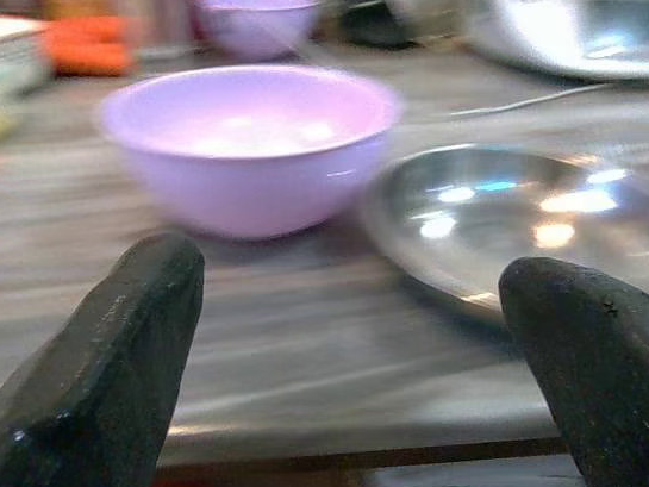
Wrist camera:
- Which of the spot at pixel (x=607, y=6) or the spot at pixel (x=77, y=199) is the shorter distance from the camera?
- the spot at pixel (x=77, y=199)
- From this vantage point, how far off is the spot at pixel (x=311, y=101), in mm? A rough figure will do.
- 284 millimetres
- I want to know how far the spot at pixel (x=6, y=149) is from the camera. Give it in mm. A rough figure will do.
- 340 millimetres
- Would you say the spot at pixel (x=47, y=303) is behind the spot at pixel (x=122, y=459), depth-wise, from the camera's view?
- yes
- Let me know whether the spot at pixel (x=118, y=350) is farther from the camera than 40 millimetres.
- yes
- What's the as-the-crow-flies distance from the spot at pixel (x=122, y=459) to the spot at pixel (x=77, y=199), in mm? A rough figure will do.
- 252 millimetres
